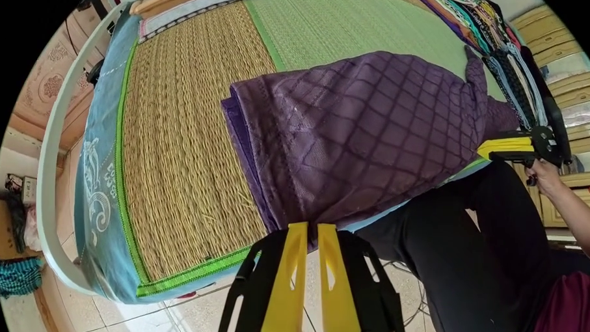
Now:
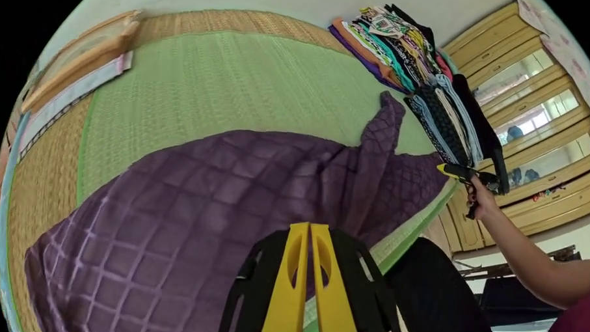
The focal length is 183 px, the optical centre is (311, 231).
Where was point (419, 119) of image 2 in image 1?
[495, 77]
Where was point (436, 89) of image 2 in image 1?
[508, 55]
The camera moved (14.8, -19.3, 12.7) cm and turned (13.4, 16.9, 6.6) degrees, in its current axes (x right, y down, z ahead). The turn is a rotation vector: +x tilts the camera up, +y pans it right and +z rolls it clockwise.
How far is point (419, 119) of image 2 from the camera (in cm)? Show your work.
Match in image 1: (495, 77)
Lens distortion: too large to triangulate
Estimated depth: about 69.0 cm
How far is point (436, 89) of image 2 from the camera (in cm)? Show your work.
Match in image 1: (508, 55)
Lens distortion: too large to triangulate
Estimated depth: about 55.8 cm
